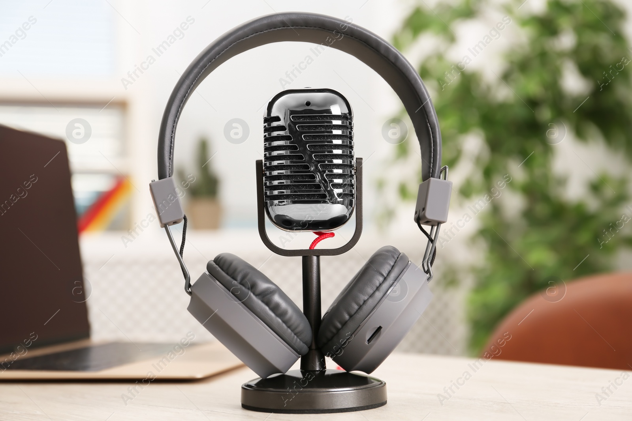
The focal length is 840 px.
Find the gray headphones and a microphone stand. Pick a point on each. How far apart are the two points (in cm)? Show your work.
Gray headphones: at (382, 272), depth ≈ 45.2 cm
Microphone stand: at (313, 368), depth ≈ 46.5 cm
Difference in the image plane ≈ 6.6 cm
Depth difference = 46.5 - 45.2 = 1.3 cm
Total distance = √(difference in the image plane² + depth difference²) = √(6.6² + 1.3²) = 6.7 cm
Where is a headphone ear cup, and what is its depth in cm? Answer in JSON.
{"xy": [373, 311], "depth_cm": 43.8}
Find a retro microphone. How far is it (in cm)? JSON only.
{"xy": [309, 160], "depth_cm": 44.2}
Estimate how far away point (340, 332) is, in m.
0.44
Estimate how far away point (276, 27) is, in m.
0.46
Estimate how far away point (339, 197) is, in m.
0.45
